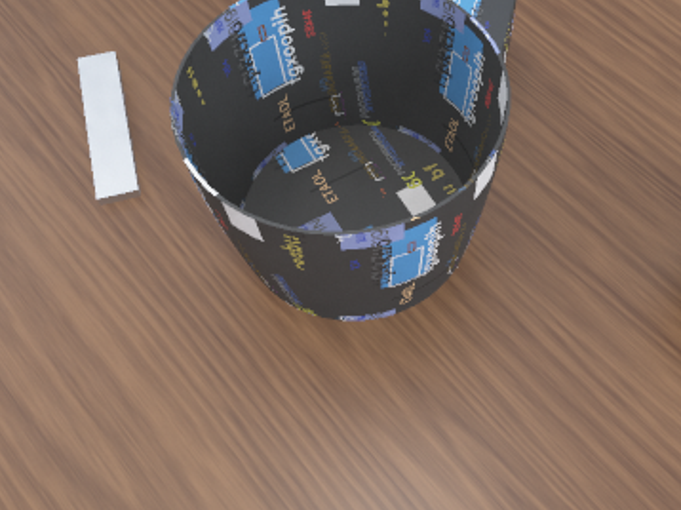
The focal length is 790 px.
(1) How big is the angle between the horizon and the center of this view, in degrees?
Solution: 59
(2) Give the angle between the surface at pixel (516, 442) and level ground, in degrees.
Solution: 0
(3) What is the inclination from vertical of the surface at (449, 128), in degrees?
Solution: 9
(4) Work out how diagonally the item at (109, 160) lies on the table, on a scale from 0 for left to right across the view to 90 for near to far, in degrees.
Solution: 76
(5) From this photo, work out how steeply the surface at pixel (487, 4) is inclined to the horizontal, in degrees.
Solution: 0
